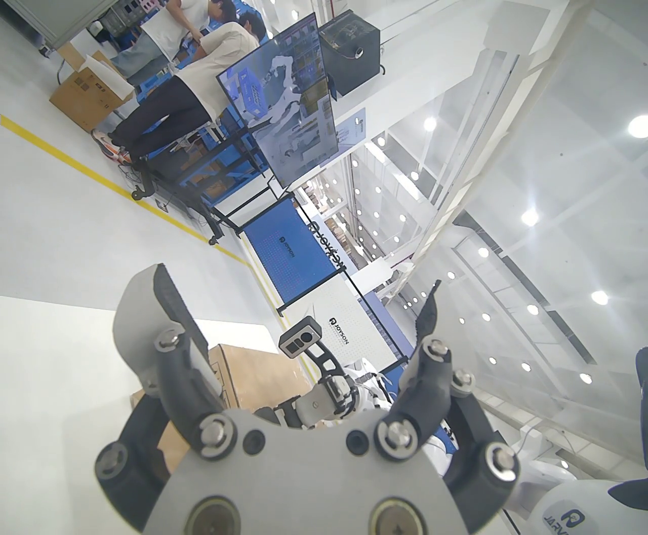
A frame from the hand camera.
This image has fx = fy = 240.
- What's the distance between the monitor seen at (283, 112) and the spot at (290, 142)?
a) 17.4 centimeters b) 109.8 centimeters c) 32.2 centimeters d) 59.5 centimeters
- c
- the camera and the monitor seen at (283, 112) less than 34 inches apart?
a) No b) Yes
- a
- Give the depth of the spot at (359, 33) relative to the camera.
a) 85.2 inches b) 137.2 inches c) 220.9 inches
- a
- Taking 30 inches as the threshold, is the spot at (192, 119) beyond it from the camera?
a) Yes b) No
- a
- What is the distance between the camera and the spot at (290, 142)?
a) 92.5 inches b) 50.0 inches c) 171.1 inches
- a
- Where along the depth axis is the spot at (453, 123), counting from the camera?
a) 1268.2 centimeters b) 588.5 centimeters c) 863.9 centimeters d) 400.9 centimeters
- d
